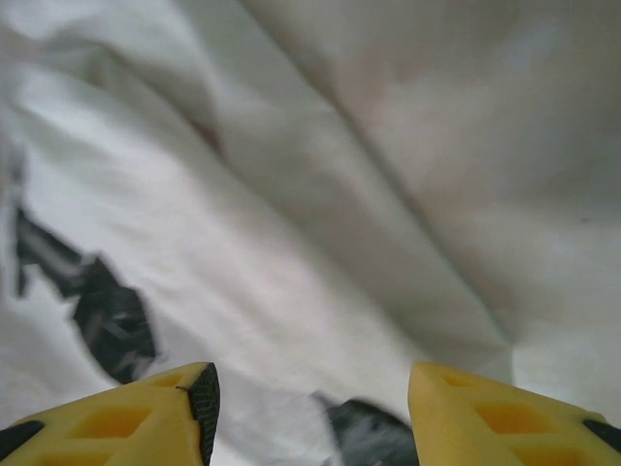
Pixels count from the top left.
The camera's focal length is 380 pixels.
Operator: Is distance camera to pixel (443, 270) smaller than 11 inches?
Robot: yep
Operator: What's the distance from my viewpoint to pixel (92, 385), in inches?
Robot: about 11.9 inches
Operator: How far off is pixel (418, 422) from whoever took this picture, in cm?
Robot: about 8.5 centimeters
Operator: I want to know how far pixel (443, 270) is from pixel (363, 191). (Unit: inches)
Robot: about 1.5 inches
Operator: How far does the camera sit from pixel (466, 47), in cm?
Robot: about 11.3 centimeters
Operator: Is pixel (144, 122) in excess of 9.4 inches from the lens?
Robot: nope
